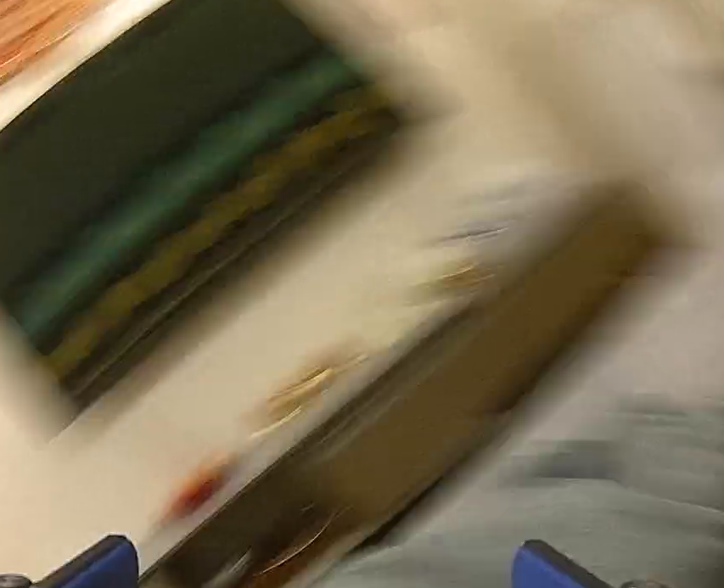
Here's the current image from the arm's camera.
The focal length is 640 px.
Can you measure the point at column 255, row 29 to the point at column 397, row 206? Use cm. 70.6
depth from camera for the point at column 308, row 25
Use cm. 183.8
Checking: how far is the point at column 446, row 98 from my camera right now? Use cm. 203.0
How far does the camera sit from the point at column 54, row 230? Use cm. 162.5
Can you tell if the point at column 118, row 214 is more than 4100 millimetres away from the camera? No.
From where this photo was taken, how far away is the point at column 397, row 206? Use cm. 195.3
